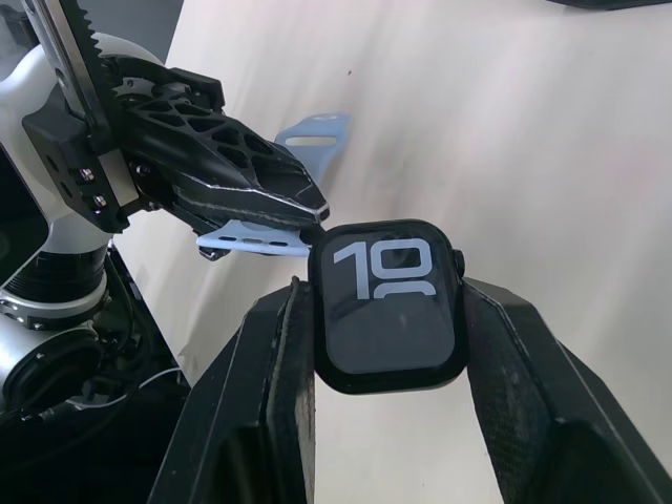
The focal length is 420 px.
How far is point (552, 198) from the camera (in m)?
0.153
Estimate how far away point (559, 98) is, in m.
0.159
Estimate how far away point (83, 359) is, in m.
0.311
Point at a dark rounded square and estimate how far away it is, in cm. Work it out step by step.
Position in the image: (383, 277)
Edge pixels: (380, 223), (393, 389)
Apparent size = sqrt((393 - 380)**2 + (389 - 223)**2) = 167 px
True size ~ 3.9 cm
Depth = focal length * true size / apparent size = 420 * 3.9 / 167 = 9.8 cm
